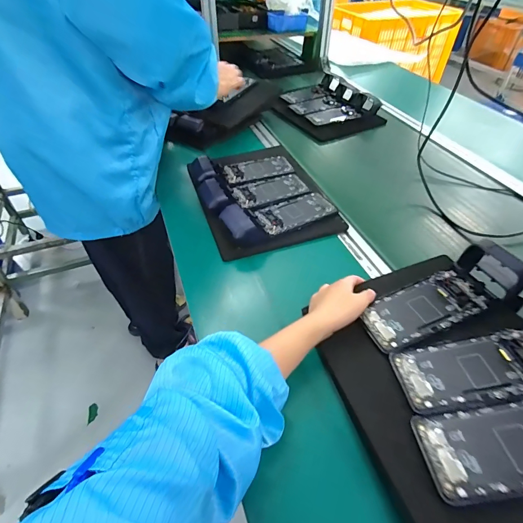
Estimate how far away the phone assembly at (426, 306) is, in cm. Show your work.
Edges: (368, 335), (480, 282)
Physical span ≈ 16.6 cm
Span in pixels = √((480 - 368)² + (335 - 282)²) = 124 px
Focal length ≈ 340 px
Depth = focal length × physical span / span in pixels = 340 × 16.6 / 124 = 45.5 cm
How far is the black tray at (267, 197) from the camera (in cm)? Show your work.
Edges: (213, 238), (337, 208)
Physical span ≈ 27.2 cm
Span in pixels = √((337 - 213)² + (238 - 208)²) = 128 px
Depth = focal length × physical span / span in pixels = 340 × 27.2 / 128 = 72.2 cm
